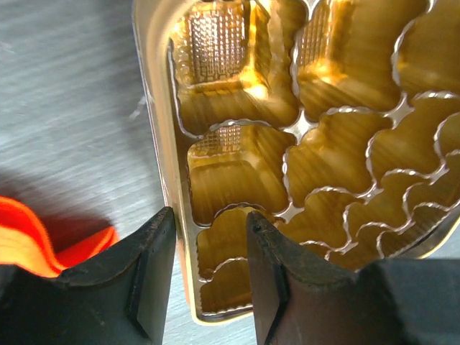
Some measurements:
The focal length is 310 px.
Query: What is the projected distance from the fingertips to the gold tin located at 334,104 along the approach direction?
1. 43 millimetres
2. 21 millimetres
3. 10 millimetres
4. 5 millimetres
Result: 1
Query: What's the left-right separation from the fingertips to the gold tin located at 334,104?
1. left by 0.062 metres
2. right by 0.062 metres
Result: 2
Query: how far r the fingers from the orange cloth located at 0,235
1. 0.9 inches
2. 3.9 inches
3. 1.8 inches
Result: 2
